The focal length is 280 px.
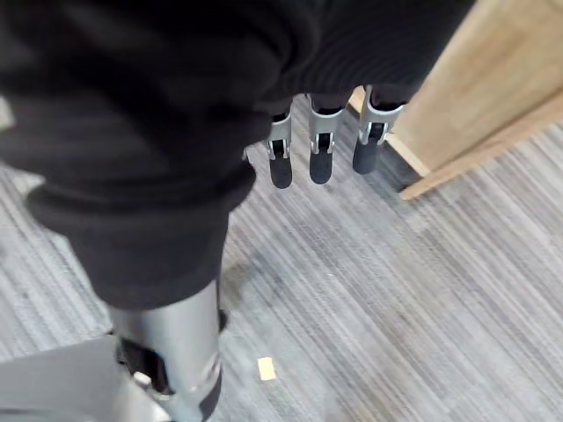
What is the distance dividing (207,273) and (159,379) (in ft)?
0.17

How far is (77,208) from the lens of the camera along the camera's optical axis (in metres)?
0.06

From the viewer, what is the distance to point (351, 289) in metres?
0.53

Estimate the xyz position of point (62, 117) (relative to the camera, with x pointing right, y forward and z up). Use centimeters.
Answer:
(-3.8, 5.2, 2.0)

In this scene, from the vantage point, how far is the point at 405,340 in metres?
0.52

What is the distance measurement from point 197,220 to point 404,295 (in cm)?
55.6

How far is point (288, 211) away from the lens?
55.0 centimetres

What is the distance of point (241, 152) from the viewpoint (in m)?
0.07

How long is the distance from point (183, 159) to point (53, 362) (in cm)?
14.7

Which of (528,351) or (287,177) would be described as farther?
(528,351)

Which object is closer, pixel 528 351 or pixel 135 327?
pixel 135 327

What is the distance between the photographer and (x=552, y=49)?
26.4cm

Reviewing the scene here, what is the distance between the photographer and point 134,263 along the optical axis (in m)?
0.07

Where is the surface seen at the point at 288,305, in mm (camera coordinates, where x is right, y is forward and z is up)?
(39, 525, -154)

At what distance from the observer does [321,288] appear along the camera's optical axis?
531 millimetres

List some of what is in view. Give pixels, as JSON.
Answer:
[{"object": "wooden furniture panel", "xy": [493, 79]}]

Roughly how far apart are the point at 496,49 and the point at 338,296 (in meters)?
0.42

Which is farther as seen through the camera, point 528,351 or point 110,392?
point 528,351
